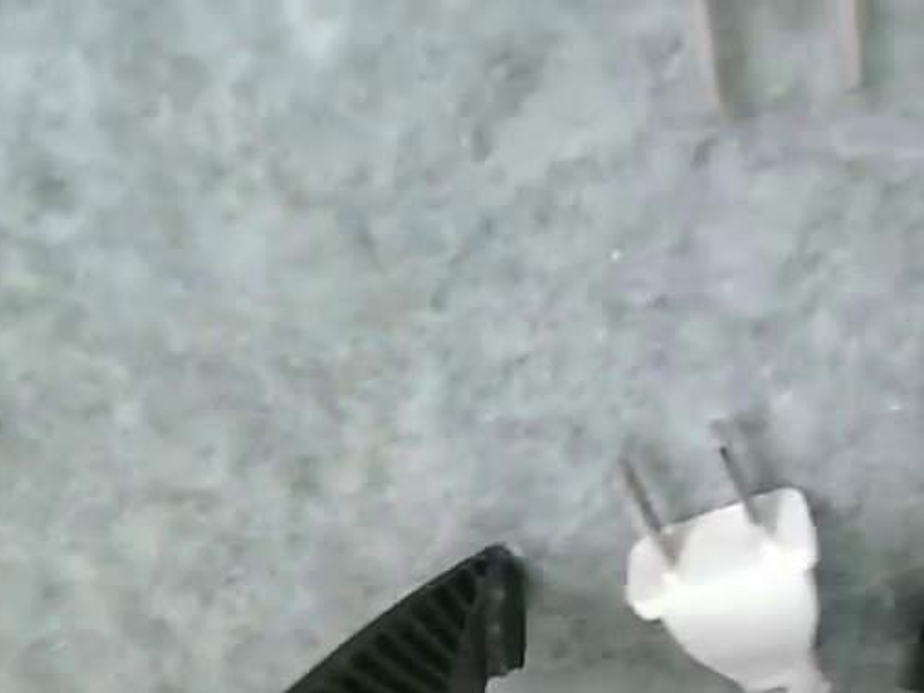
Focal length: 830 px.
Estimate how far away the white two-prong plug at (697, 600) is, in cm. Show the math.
Physical span ≈ 2.6 cm
Endpoints: (633, 609), (814, 586)
Apparent span = √((814 - 633)² + (609 - 586)²) = 182 px
Distance = focal length · physical span / apparent span = 830 · 2.6 / 182 = 11.9 cm
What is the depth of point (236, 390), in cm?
11.5
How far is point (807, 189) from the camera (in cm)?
10.2
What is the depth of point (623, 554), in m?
0.126
